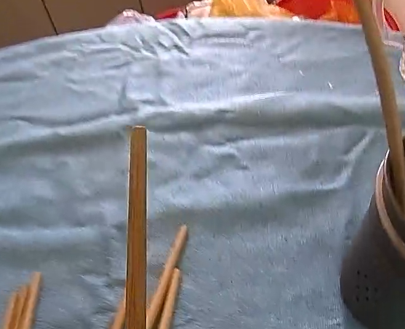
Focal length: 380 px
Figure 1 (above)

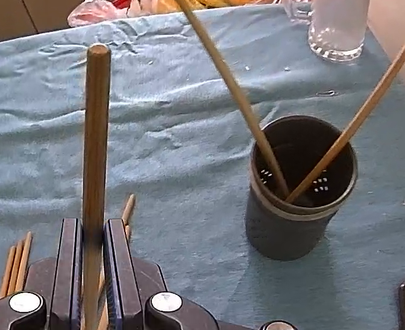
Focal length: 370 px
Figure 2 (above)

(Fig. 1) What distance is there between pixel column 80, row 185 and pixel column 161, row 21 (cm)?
27 centimeters

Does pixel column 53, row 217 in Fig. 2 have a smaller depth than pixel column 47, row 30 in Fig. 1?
yep

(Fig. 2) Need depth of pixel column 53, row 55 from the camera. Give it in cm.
50 centimeters

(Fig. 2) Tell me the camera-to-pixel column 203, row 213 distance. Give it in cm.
35 centimeters

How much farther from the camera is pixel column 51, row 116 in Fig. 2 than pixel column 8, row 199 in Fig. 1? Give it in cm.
13 centimeters

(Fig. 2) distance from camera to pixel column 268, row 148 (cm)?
27 centimeters

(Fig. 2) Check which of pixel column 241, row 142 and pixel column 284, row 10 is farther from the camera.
pixel column 284, row 10

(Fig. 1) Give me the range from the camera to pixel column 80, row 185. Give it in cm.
30 centimeters

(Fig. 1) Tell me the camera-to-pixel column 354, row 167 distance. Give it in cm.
29 centimeters

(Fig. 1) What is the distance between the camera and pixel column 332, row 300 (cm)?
22 centimeters

